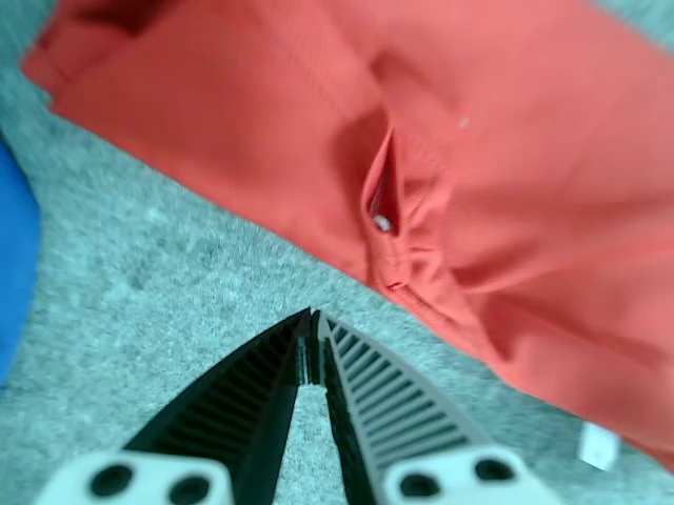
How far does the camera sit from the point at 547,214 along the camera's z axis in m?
0.175

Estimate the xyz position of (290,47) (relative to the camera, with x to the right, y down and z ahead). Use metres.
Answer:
(-0.013, -0.065, 0.157)

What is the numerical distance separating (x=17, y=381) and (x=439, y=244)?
17.2 cm

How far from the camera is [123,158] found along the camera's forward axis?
0.541 ft

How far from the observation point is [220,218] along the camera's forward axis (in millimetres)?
172

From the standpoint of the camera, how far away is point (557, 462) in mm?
206

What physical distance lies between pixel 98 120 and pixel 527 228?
0.153 meters

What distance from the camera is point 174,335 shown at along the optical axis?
18.5 centimetres

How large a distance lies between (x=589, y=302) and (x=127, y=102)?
6.89 inches

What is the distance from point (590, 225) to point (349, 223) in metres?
0.088

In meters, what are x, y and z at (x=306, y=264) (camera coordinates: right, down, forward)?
(-0.008, 0.006, 0.179)

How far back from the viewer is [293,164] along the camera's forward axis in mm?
166

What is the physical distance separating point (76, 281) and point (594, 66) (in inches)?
7.75

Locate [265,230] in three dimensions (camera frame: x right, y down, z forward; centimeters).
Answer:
(-2.3, -0.6, 17.4)

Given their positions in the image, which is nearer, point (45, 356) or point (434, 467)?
point (434, 467)

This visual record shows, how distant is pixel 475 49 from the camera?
0.159 metres

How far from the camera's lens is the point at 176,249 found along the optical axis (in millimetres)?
175

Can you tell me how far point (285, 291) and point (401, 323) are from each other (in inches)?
1.87

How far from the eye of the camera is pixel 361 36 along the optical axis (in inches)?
6.21

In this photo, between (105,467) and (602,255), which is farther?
(602,255)

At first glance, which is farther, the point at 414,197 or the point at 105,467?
the point at 414,197
